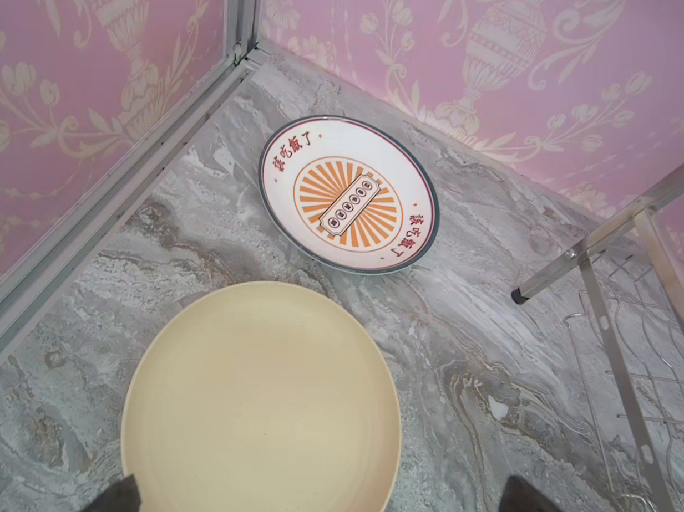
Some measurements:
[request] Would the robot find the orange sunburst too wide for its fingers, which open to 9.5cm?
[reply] yes
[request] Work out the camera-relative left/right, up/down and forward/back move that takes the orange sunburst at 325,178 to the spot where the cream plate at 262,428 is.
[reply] left 5.0cm; down 21.4cm; back 12.8cm
